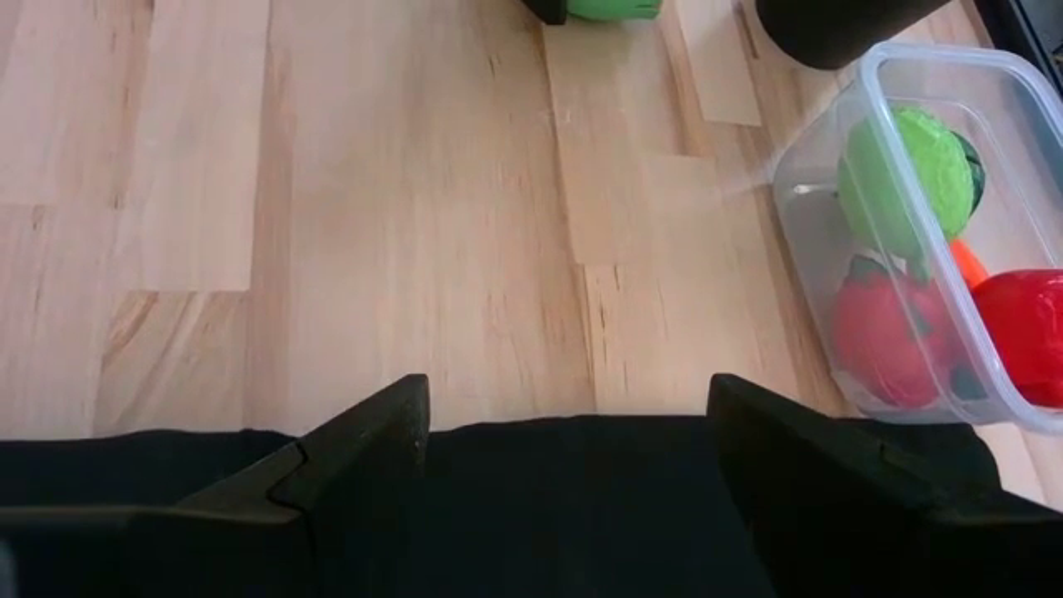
Give me the width of the red fruit at (876, 343), please. Roughly is fine. Answer in a sentence.
The width of the red fruit at (876, 343) is 56 mm.
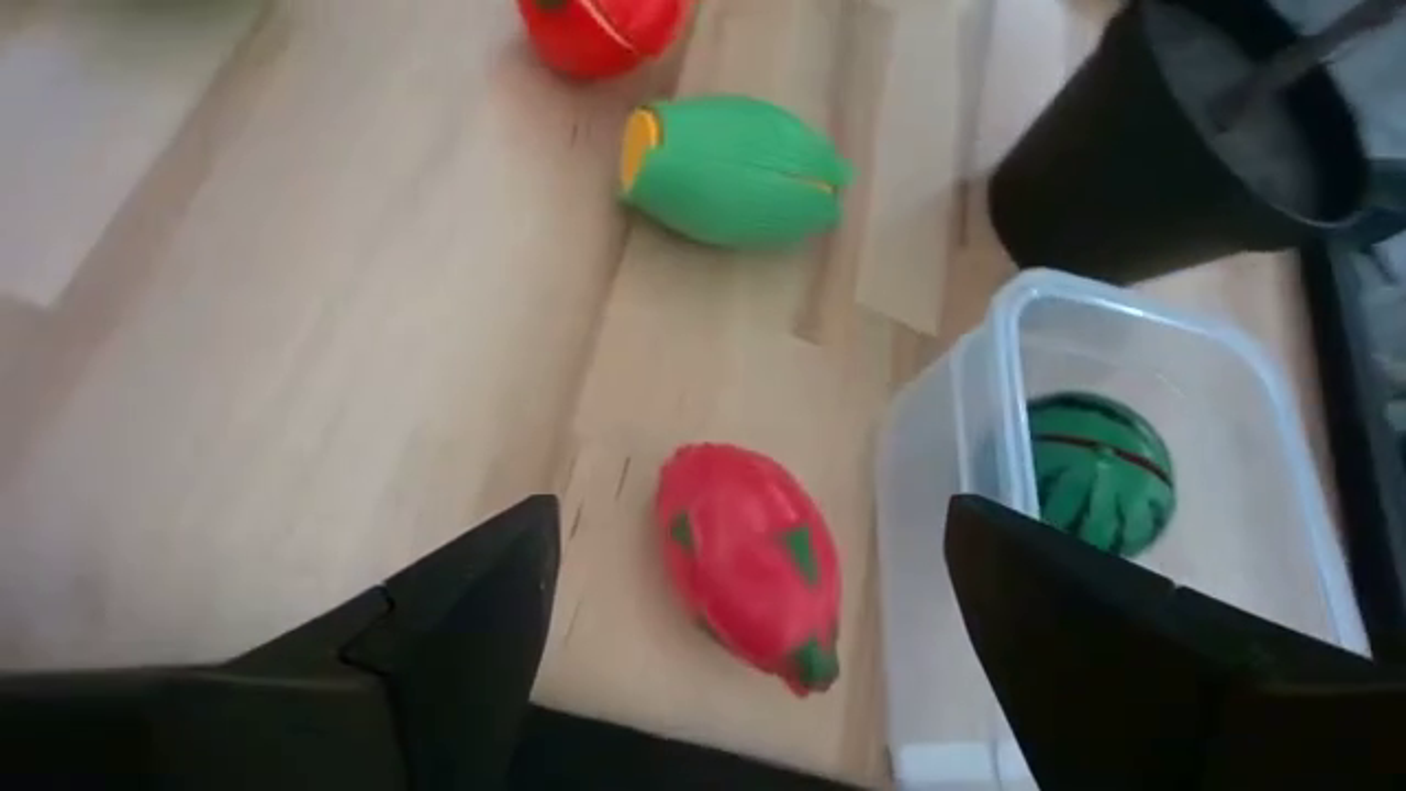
Give me the width of the red toy fruit at (750, 546), please. Roughly is fine. Answer in a sentence.
The width of the red toy fruit at (750, 546) is 44 mm.
